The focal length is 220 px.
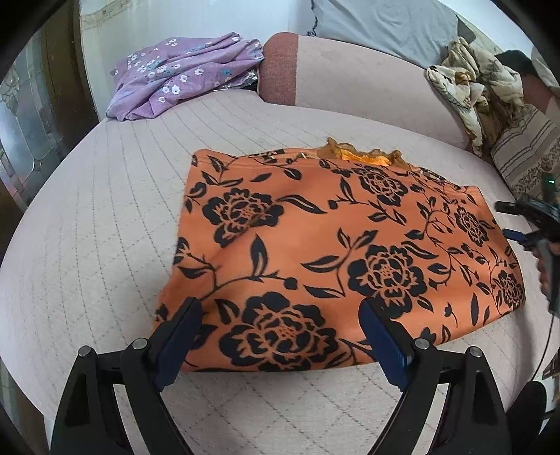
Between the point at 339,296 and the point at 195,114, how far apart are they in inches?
16.58

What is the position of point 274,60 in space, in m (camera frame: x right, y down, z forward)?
(-0.011, -0.412, 0.369)

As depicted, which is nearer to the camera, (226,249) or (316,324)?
(316,324)

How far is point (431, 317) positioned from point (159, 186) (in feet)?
1.068

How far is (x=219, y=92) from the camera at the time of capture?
1.432ft

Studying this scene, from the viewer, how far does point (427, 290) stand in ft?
0.507

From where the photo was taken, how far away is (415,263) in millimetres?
172

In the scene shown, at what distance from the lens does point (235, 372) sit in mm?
135

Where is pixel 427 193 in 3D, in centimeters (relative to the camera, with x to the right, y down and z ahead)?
(20.8, -6.5, 24.7)

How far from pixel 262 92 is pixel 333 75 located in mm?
173

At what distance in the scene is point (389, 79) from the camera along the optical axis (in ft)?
1.209

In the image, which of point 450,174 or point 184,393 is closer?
point 184,393

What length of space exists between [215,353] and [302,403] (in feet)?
0.245

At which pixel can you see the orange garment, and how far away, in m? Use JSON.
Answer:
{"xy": [315, 252], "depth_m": 0.177}

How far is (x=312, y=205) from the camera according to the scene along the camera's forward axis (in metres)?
0.202

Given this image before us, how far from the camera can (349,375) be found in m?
0.138

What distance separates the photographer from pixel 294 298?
0.155 metres

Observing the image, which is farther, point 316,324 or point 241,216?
point 241,216
